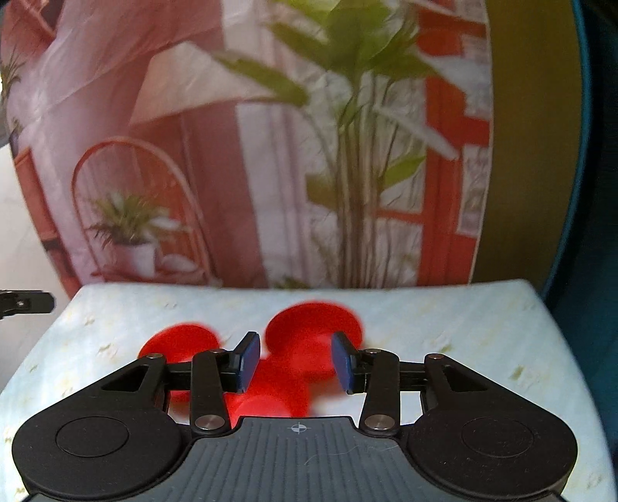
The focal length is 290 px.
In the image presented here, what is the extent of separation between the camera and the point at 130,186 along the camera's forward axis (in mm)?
518

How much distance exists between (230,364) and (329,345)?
295 millimetres

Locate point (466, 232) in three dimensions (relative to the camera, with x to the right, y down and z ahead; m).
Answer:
(0.284, -0.064, 0.424)

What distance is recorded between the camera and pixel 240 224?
526 mm

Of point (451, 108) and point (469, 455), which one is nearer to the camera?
point (469, 455)

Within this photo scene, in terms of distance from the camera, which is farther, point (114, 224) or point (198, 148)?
point (114, 224)

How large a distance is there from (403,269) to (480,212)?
0.171m

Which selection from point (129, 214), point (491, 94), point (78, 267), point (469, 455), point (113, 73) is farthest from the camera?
point (78, 267)

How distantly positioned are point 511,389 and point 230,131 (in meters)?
0.549

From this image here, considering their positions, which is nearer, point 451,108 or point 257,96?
point 451,108

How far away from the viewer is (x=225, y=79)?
37.0cm

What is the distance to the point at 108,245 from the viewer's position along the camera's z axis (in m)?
0.631

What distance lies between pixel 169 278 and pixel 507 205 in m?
0.719

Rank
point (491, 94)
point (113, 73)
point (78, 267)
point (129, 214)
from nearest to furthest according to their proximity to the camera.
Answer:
point (491, 94) < point (113, 73) < point (129, 214) < point (78, 267)

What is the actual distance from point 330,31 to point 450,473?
1.507ft

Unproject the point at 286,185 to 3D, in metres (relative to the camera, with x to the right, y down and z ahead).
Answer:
(-0.017, -0.138, 0.462)

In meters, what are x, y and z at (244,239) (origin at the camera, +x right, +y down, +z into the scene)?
(-0.101, -0.058, 0.543)

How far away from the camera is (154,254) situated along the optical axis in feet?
1.986

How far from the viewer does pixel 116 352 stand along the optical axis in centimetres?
39.9

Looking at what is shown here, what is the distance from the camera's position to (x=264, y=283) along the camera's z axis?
23.37 inches

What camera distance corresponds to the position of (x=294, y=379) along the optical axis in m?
0.278

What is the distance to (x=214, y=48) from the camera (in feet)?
1.116

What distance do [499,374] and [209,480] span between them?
14.82 inches
